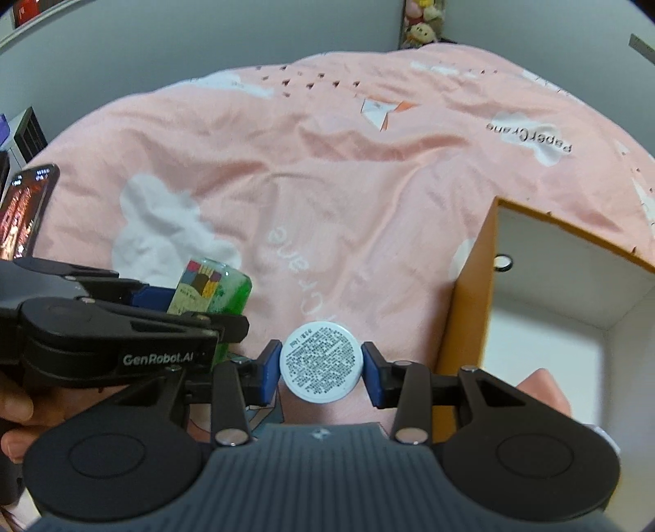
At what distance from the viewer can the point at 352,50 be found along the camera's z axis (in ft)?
4.840

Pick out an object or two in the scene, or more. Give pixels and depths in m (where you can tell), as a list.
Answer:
- orange box (471, 295)
- round white jar (321, 362): 0.122 m

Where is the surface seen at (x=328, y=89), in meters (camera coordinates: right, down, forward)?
(0.008, -0.304, 0.438)

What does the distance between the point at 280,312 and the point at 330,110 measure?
0.980ft

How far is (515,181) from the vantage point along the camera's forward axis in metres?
0.338

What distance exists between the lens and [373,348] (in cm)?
12.9

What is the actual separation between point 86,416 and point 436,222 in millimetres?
310

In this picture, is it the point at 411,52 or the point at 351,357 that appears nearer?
the point at 351,357

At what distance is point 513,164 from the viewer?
0.391m

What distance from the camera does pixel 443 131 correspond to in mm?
370

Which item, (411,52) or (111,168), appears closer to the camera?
(111,168)

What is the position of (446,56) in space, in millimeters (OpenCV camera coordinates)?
(381, -677, 716)

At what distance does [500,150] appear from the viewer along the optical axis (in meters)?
0.407

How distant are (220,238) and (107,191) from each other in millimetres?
117

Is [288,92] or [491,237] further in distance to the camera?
[288,92]

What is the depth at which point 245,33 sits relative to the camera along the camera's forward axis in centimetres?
101.2

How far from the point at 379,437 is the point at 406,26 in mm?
2297

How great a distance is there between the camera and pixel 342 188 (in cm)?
30.5
